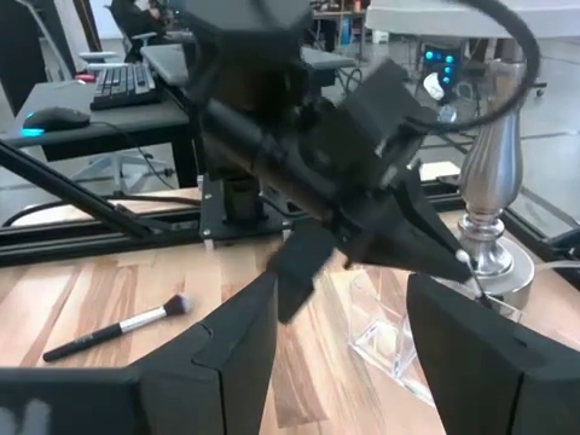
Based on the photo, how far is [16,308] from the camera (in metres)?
0.45

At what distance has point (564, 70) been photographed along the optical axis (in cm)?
488.7

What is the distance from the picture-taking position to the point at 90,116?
2.826 feet

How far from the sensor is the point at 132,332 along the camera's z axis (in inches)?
16.19

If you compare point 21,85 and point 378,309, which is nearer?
point 378,309

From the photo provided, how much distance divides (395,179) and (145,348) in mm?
300

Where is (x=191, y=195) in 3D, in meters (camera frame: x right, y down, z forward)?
(-0.167, -0.038, 0.674)

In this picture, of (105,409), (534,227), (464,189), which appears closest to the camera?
(105,409)

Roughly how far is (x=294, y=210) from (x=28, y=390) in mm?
551

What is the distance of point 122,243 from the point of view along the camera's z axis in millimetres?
537

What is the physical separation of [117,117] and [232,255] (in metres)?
0.53

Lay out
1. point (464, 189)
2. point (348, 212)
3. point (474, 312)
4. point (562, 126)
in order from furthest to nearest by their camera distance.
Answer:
point (562, 126) > point (464, 189) > point (348, 212) > point (474, 312)

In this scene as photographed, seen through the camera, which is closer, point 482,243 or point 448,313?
point 448,313

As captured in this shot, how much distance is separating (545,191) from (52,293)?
277.4cm

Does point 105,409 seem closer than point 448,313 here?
Yes

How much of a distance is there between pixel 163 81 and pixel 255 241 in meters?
0.56

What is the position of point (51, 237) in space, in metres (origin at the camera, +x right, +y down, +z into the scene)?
(-0.333, 0.028, 0.556)

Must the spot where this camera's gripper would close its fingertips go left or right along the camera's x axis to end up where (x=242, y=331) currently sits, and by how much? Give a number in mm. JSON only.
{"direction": "left", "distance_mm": 23}

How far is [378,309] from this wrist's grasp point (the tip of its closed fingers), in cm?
33.3

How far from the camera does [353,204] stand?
9.27 inches

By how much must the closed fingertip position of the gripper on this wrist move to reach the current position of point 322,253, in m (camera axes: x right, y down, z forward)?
(0.002, 0.000, 0.101)

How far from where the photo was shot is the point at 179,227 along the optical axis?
549 millimetres

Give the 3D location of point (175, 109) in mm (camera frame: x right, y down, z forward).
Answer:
(-260, -247, 903)

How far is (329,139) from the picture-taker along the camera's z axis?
8.96 inches

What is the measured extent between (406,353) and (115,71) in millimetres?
1132

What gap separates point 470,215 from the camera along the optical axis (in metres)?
0.41

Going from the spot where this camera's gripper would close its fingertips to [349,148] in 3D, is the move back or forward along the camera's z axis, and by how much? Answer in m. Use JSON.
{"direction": "forward", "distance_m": 0.114}
